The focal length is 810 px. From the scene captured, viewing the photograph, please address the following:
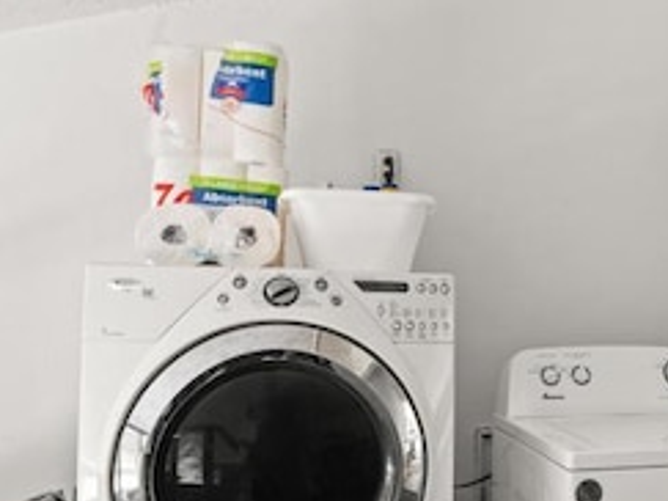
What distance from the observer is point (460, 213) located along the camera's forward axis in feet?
7.63

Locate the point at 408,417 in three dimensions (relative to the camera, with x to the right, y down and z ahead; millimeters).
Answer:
(133, 295, 1414)

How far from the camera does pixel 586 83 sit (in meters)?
2.38

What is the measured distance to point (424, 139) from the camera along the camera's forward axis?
7.71 ft

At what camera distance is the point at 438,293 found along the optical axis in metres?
1.49

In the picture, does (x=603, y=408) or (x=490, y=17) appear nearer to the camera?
(x=603, y=408)

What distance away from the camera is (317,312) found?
1.43 meters

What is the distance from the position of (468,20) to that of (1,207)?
52.6 inches

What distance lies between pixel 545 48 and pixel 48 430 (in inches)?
67.6

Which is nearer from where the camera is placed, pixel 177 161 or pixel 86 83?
pixel 177 161

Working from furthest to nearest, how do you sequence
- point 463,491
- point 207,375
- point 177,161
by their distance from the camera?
point 463,491 > point 177,161 > point 207,375

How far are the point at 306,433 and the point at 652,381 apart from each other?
99 centimetres

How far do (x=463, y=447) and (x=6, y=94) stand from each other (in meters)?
1.49

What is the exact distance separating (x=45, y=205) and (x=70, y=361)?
0.41m

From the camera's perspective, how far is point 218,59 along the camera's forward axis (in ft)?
5.79

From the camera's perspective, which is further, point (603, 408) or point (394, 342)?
point (603, 408)

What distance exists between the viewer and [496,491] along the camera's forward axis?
6.21 feet

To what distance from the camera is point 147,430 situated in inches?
54.6

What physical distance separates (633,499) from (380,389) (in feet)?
1.63

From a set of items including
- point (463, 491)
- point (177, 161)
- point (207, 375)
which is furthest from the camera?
point (463, 491)

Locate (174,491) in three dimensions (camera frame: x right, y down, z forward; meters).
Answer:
(-0.25, 0.40, 1.40)

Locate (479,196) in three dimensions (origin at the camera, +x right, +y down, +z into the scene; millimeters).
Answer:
(428, -154, 2332)

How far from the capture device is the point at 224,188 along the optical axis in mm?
1659
